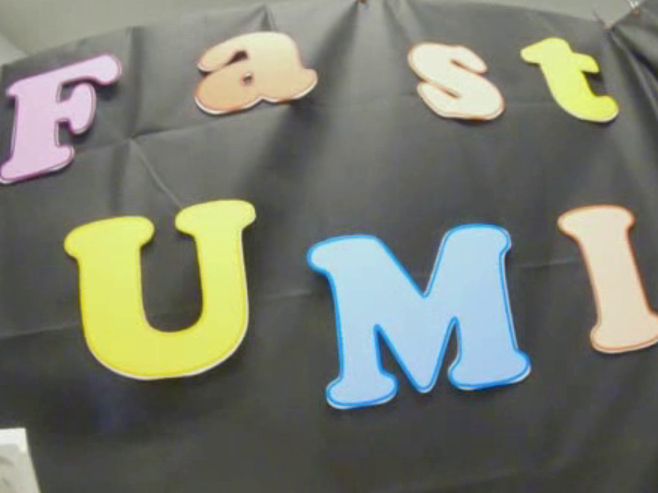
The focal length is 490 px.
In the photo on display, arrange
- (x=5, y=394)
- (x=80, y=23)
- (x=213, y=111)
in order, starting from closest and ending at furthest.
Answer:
(x=5, y=394), (x=213, y=111), (x=80, y=23)

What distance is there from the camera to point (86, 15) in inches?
89.23

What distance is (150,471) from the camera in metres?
0.737

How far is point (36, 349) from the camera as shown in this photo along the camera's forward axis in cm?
78.7

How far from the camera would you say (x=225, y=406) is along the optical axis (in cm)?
78.7

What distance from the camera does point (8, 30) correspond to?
2.162m

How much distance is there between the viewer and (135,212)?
0.898m

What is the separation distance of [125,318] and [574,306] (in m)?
0.878

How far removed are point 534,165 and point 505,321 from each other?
39.6cm

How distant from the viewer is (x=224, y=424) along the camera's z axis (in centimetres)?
77.7

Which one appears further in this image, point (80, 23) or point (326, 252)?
point (80, 23)

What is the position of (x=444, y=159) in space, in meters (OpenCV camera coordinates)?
(0.239, -0.211, 0.962)

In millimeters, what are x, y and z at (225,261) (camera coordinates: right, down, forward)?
(-188, 29, 864)

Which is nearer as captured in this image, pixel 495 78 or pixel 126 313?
pixel 126 313

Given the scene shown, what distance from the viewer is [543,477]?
76.5 centimetres

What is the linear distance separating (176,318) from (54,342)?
0.254 m

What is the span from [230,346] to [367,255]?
1.033 ft

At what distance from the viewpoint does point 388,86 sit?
102.0 centimetres

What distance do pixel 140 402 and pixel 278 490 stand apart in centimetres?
31.8

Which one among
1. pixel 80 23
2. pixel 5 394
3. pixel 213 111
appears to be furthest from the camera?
pixel 80 23

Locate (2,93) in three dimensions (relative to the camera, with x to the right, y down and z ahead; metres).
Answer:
(-0.817, -0.528, 1.005)

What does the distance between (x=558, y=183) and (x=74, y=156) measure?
104.5cm

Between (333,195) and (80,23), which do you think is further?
(80,23)
